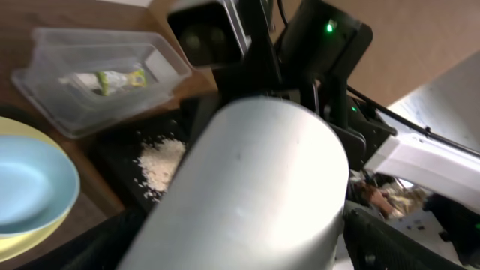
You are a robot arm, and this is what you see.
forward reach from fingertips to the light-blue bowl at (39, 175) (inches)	8
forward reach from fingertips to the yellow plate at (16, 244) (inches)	5
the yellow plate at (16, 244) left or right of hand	left
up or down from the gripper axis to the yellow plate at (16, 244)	down
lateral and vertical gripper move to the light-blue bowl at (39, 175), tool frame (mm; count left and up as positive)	271, -118
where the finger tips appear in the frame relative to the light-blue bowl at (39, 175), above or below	below
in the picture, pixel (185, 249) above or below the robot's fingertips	below
